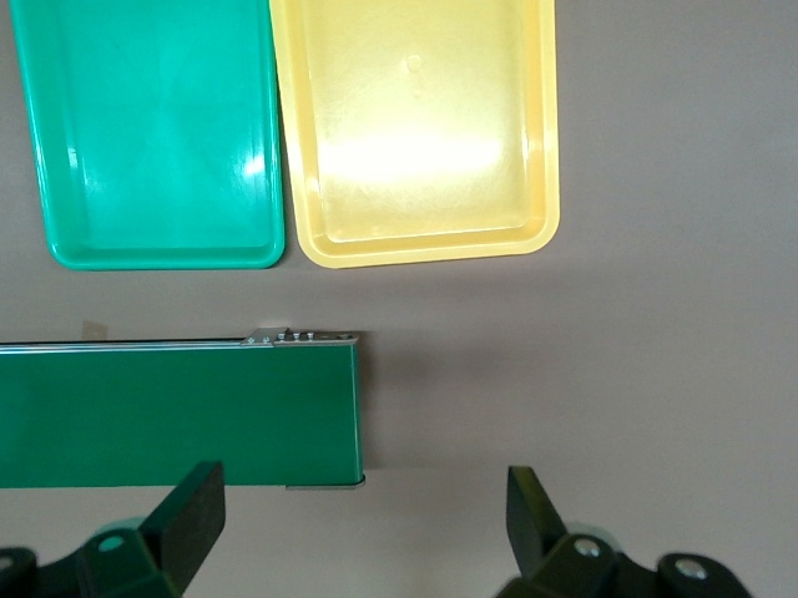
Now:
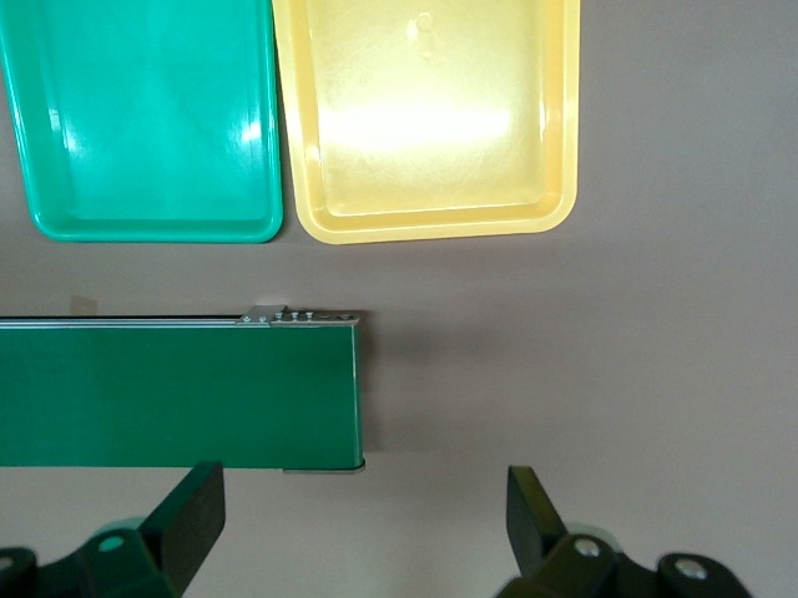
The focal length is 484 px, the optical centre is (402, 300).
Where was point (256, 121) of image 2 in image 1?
[259, 155]
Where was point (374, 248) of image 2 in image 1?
[371, 271]
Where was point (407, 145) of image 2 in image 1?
[400, 175]
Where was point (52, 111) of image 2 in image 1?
[71, 150]
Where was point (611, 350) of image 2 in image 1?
[600, 365]
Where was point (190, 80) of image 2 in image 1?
[198, 119]
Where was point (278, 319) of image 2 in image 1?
[281, 339]
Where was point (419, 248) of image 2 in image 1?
[414, 271]
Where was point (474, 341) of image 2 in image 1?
[468, 359]
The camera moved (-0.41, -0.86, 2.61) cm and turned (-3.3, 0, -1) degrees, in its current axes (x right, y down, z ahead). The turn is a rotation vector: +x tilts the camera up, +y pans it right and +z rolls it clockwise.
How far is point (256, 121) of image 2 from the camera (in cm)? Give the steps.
Match in image 1: (259, 155)
Lens distortion: small
Without the rotation = (259, 155) rotated by (3.3, 0, 1) degrees = (259, 122)
Shift in x = 259 − 256 = 3 px, too small to triangulate
Depth ≈ 46.7 cm
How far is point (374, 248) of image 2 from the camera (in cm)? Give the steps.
Match in image 1: (371, 271)
Lens distortion: small
Without the rotation = (371, 271) rotated by (3.3, 0, 1) degrees = (372, 242)
Shift in y = 242 − 248 = -6 px, too small to triangulate
Depth ≈ 49.5 cm
